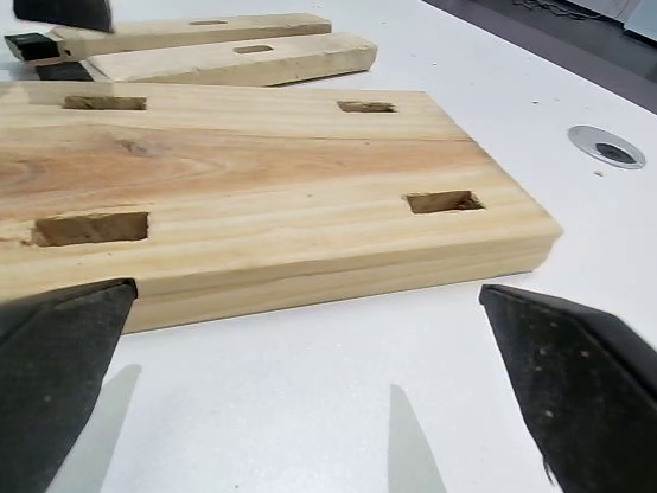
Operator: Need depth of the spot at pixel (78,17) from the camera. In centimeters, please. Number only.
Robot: 14.4
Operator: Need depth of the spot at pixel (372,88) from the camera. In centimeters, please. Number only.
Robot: 29.2
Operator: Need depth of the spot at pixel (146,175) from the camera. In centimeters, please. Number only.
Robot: 14.0
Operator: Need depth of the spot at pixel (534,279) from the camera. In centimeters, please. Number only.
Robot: 17.4
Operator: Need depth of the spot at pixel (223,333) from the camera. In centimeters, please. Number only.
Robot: 12.4
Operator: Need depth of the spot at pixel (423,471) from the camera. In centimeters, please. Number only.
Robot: 10.6
